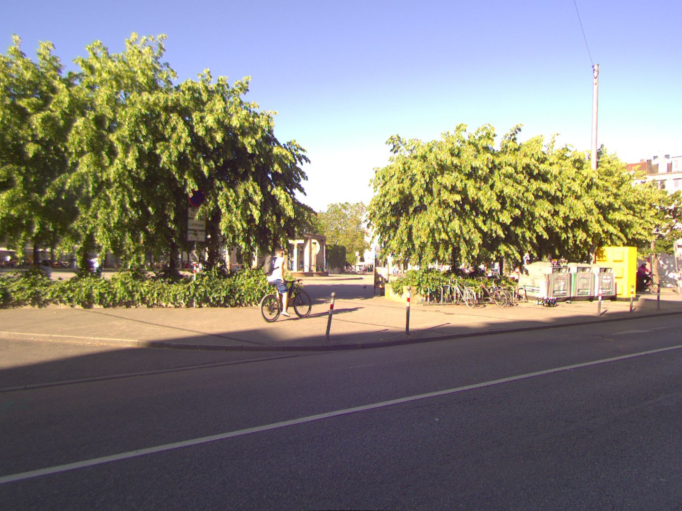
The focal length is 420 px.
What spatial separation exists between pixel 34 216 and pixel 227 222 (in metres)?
5.12

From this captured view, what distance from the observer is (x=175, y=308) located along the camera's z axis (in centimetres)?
1275

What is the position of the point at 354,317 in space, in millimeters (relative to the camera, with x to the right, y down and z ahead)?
(386, 1660, 11697)

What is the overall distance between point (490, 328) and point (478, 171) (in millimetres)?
7603

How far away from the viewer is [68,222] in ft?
40.1

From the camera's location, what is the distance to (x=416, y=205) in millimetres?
16518

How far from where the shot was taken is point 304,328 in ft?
31.9

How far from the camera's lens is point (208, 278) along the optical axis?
13654 millimetres

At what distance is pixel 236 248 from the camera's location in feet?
48.7

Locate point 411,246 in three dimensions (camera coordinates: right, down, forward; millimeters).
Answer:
(2838, -341, 16712)

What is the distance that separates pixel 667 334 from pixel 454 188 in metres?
8.21

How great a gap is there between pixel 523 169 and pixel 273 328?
13219 mm

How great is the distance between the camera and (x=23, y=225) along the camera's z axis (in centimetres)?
1251

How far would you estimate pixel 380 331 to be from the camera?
9.51m

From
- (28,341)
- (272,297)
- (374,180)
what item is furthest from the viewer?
(374,180)

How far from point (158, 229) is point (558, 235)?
16.3 metres

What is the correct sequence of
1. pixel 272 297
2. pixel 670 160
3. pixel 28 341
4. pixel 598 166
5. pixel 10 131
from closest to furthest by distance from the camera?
pixel 28 341
pixel 272 297
pixel 10 131
pixel 598 166
pixel 670 160

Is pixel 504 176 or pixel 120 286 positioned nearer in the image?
pixel 120 286

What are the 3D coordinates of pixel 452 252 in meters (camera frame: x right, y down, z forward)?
(5.14, -0.12, 19.17)

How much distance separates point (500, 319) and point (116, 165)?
441 inches

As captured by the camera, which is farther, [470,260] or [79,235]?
[470,260]

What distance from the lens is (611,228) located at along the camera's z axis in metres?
19.1

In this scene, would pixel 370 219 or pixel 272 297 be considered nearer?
pixel 272 297
